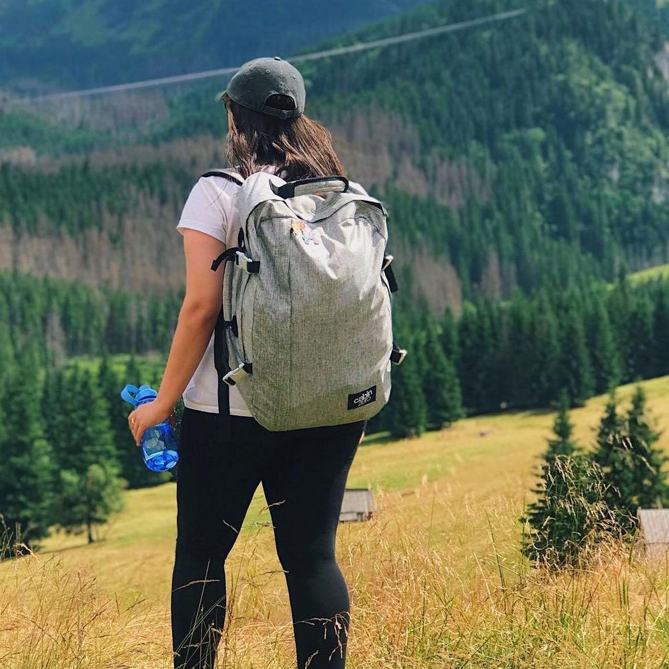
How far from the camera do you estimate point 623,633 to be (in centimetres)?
329

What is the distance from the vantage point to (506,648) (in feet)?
11.2

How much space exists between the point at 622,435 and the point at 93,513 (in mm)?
67463

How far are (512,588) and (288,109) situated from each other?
2.01 metres

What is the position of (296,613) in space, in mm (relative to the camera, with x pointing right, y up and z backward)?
(-127, -927, -3316)

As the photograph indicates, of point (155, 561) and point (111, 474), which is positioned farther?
point (111, 474)

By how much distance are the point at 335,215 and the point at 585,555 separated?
1.97 metres

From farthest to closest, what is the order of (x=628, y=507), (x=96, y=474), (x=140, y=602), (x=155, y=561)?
(x=96, y=474)
(x=155, y=561)
(x=628, y=507)
(x=140, y=602)

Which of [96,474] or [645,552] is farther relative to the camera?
[96,474]

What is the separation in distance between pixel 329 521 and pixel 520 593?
905mm

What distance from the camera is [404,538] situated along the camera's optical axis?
4.33 m

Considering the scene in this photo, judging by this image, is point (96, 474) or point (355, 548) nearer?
point (355, 548)

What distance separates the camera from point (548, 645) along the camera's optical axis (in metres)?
3.31

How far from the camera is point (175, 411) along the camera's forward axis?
3434 millimetres

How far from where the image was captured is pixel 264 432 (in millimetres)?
3148

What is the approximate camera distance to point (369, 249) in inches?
122

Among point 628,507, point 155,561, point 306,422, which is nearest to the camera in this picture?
point 306,422

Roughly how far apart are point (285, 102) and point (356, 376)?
0.96m

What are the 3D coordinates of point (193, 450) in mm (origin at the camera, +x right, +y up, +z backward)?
(-450, -373, -3193)

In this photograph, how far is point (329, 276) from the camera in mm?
2973

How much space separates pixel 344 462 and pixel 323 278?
682 millimetres

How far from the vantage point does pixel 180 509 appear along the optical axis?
10.7 ft

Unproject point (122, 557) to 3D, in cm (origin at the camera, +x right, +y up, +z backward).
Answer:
(-918, -965, -4316)
